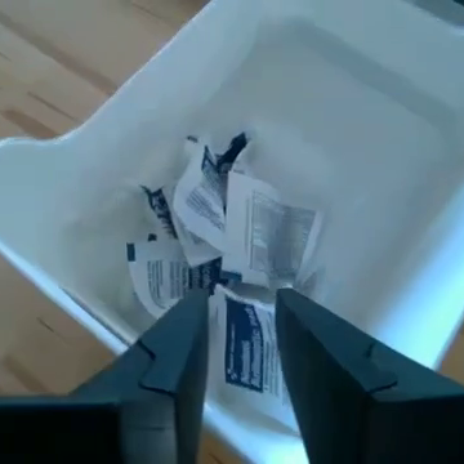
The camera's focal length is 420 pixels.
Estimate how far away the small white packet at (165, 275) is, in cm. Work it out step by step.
Actual size ~ 3.9 cm
Edge pixels: (133, 282), (220, 263)
Size in pixels = sqrt((220 - 133)**2 + (282 - 263)**2) = 89 px
Depth = focal length * actual size / size in pixels = 420 * 3.9 / 89 = 18.4 cm
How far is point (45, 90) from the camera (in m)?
0.227
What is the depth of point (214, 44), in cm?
19.0
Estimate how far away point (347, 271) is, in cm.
19.1
